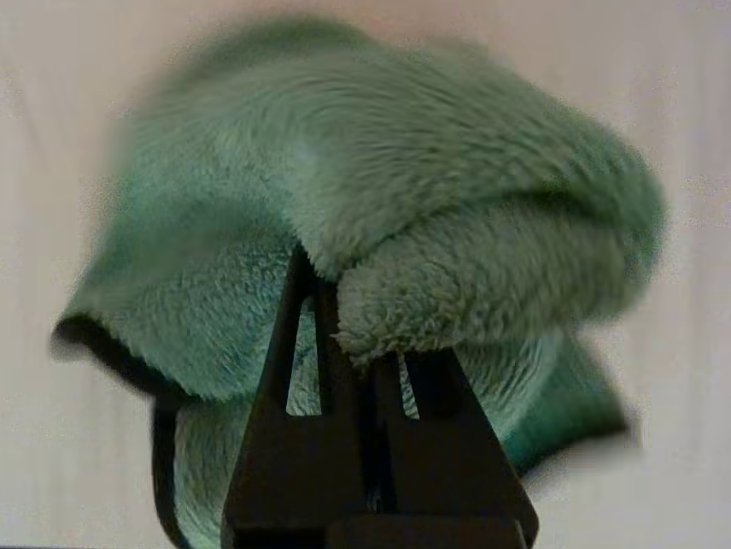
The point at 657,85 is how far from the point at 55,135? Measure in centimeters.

Just about 19.8 cm.

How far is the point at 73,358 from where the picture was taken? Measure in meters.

0.166 m or so.

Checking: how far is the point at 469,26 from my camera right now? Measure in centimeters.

It's 18.7 cm away.

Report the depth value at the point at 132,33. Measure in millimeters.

Roughly 169 mm.

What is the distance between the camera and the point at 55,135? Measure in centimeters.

That's 16.5 cm.

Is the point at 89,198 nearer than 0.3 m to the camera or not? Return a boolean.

true

